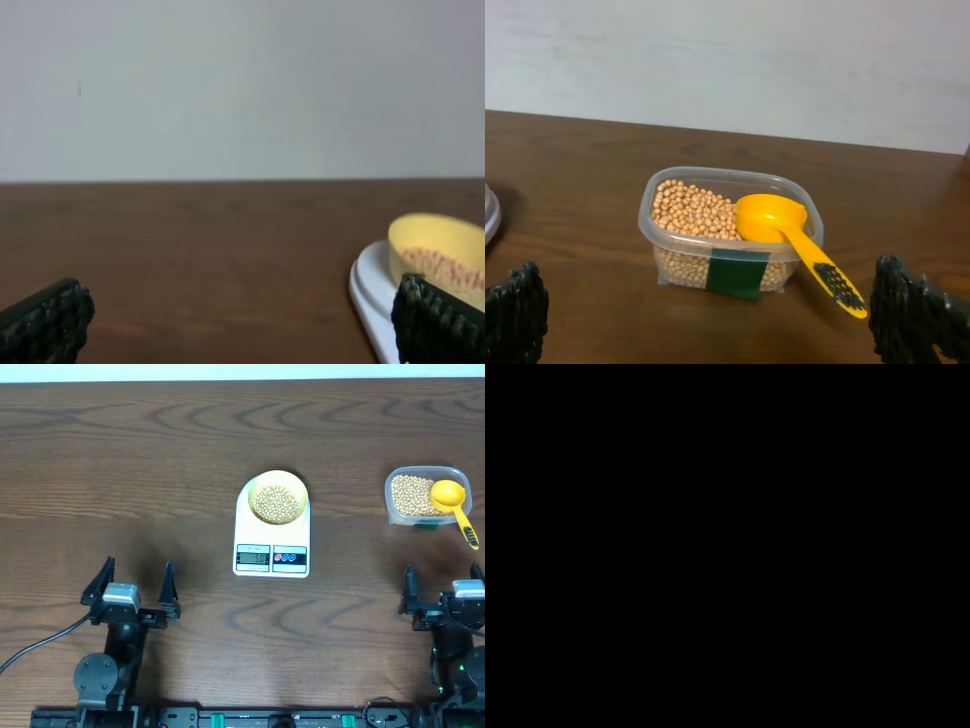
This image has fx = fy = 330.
Need depth of the green label at (x=739, y=274) from the camera. Roughly is fine. Don't use digits.
Twenty-eight centimetres.
Need the farther of the spot at (x=563, y=294) and the spot at (x=830, y=123) from the camera.
The spot at (x=830, y=123).
How far away from the viewer does the spot at (x=674, y=41) sit? Roughly is fine. Don't use digits.
Fifty-four centimetres.
Compare the depth of the spot at (x=507, y=266) and the spot at (x=548, y=95); which is closer to the camera?
The spot at (x=507, y=266).
I want to know how far the spot at (x=621, y=143) is from the camera. Roughly is fine. Don't use digits.
Fifty-three centimetres.
What's the camera depth reading for the spot at (x=830, y=91)? Roughly is fine. Don't use digits.
Sixty-one centimetres.
